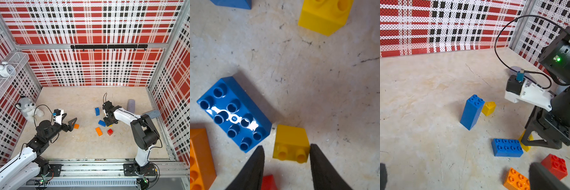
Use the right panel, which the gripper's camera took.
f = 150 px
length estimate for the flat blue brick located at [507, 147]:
7 cm
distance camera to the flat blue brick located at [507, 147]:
33 cm
